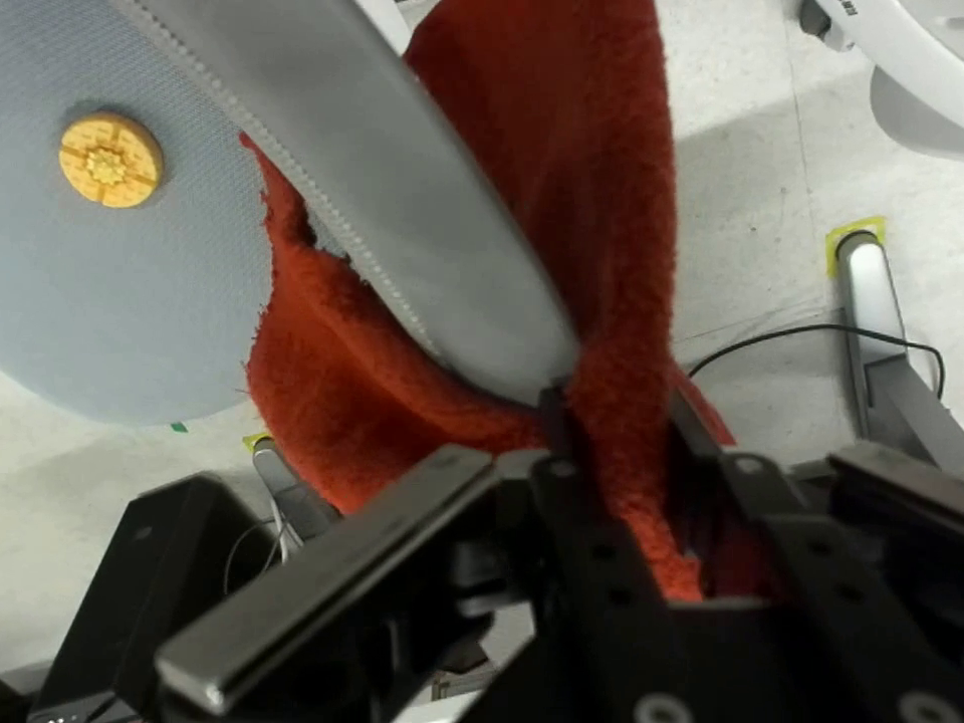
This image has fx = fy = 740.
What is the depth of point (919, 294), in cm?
122.7
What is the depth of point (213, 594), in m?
1.29
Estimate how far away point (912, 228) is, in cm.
115.8
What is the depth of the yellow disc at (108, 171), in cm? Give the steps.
Physical size ~ 7.3 cm
Endpoints: (101, 204), (120, 117)
Size in pixels = sqrt((120 - 101)**2 + (204 - 117)**2) = 89 px
Distance = focal length * physical size / size in pixels = 740 * 7.3 / 89 = 60.7 cm
